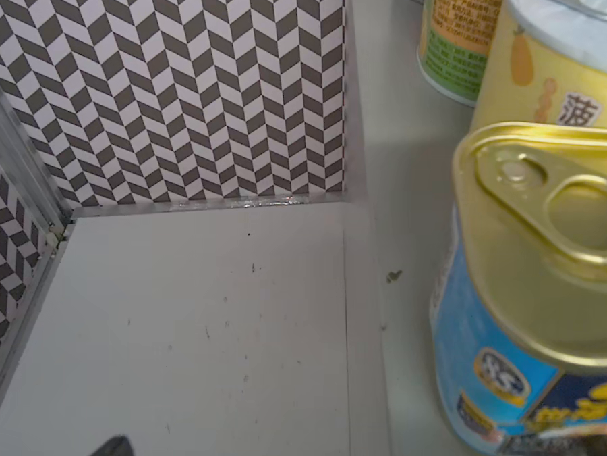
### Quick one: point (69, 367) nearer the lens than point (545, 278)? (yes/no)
no

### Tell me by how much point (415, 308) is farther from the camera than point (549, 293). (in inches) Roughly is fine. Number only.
2

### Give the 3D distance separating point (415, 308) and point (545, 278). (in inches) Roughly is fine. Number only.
2

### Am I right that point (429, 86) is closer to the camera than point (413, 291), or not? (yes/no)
no

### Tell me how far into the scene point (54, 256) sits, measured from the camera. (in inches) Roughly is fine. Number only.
25

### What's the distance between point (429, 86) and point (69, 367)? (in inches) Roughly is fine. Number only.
19

